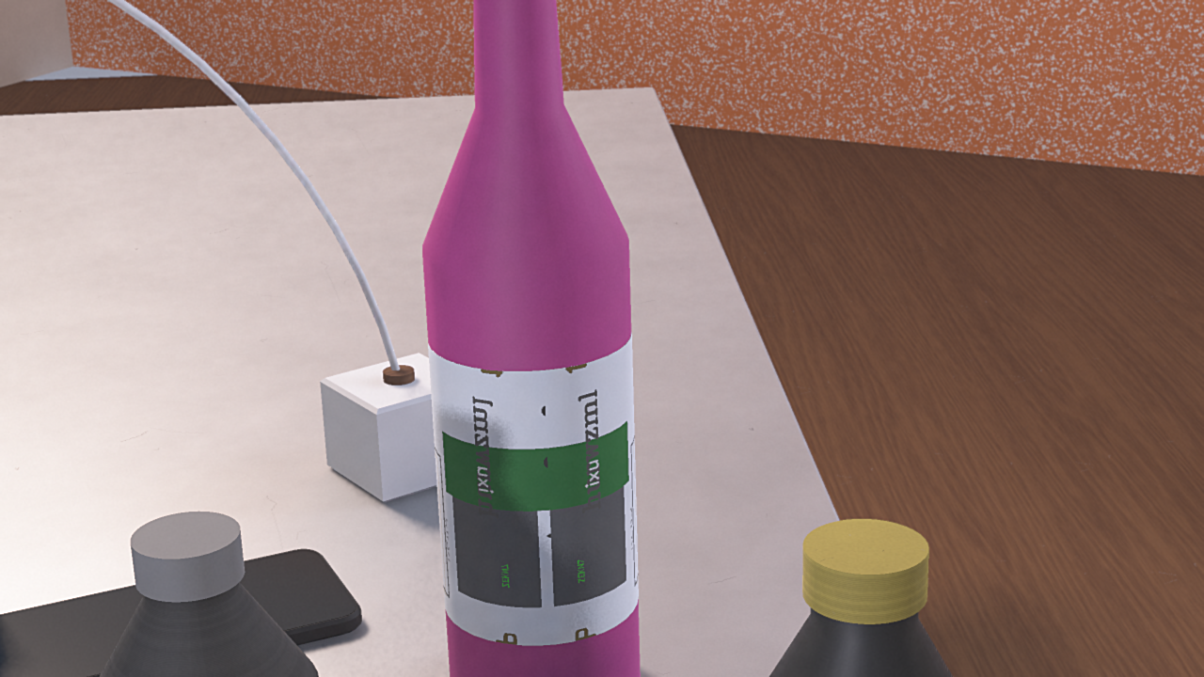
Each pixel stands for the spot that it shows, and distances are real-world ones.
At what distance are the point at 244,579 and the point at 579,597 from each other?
199 mm

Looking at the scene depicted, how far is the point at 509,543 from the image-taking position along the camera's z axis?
70.0 centimetres

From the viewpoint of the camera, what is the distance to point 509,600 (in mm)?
709

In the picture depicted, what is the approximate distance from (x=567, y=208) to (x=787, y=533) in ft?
0.90

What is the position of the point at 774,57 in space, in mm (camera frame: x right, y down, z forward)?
(361, -587, 3988)

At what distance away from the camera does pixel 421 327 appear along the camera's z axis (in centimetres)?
117.0

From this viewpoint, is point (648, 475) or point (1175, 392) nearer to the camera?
point (648, 475)

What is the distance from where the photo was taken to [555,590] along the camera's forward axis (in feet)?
2.32

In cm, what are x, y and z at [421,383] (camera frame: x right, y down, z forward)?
(-8.9, 2.2, 94.5)

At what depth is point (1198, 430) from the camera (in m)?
2.50

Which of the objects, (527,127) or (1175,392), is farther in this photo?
(1175,392)

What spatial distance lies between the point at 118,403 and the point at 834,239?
7.782ft

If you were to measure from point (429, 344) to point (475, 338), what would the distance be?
0.107ft

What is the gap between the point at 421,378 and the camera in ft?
3.12

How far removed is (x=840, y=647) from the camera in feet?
1.49

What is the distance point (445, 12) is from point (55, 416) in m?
3.38

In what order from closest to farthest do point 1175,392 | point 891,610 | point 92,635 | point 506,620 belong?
point 891,610 → point 506,620 → point 92,635 → point 1175,392

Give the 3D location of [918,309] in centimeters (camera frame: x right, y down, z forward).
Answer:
(49.3, -4.5, 297.1)

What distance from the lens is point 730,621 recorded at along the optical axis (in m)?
0.81

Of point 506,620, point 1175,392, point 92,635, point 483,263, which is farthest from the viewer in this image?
point 1175,392

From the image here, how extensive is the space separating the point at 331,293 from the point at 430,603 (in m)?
0.44

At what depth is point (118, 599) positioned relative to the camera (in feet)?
2.71

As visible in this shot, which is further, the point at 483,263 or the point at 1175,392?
the point at 1175,392
